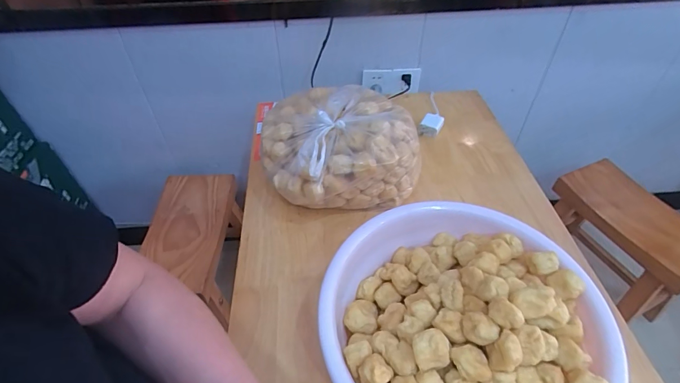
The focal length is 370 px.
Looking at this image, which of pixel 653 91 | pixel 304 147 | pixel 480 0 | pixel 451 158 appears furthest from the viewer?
pixel 653 91

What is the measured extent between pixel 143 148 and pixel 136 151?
0.026 m

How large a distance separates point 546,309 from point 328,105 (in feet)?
1.611

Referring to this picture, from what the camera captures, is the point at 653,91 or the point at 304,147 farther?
the point at 653,91

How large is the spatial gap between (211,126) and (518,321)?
3.533ft

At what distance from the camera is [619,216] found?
1.199 metres

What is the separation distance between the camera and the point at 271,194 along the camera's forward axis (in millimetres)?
750

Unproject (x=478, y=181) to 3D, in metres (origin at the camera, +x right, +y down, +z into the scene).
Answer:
(0.311, -0.022, 0.833)

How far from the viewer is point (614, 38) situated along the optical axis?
1.283 meters

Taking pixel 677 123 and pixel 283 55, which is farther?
pixel 677 123

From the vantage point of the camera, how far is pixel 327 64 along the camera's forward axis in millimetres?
1089

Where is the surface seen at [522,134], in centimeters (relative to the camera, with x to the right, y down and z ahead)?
(72.0, -22.6, 146.7)

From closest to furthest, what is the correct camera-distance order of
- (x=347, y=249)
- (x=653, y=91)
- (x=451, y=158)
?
(x=347, y=249) → (x=451, y=158) → (x=653, y=91)

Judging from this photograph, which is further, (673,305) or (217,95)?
(673,305)

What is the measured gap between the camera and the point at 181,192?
118.6 centimetres

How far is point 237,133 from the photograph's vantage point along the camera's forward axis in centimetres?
123.7

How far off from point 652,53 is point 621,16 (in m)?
0.239

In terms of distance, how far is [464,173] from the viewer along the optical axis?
32.96 inches

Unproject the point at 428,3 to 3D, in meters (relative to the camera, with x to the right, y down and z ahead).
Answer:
(0.263, -0.559, 1.109)

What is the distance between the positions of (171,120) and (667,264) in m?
1.564

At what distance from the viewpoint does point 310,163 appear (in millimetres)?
606

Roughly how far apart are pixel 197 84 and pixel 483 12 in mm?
912

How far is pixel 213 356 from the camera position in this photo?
0.993 feet
